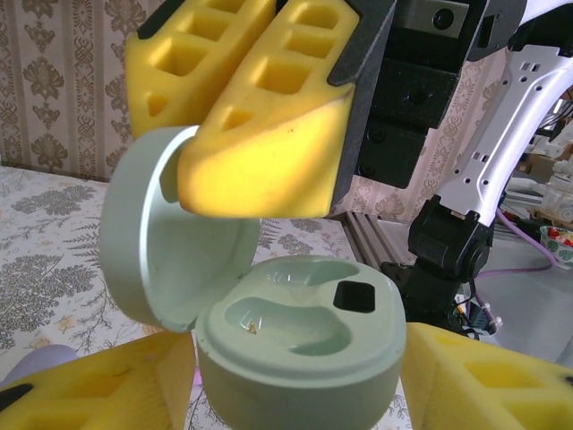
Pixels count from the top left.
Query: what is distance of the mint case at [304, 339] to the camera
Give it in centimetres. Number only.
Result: 7.3
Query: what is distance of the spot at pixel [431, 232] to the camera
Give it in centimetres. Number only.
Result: 40.9
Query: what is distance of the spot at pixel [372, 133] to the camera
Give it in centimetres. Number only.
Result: 12.9
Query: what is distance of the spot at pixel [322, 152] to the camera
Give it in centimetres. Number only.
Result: 7.5
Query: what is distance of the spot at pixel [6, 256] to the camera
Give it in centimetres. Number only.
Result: 40.8
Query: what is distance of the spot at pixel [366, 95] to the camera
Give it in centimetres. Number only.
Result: 8.5
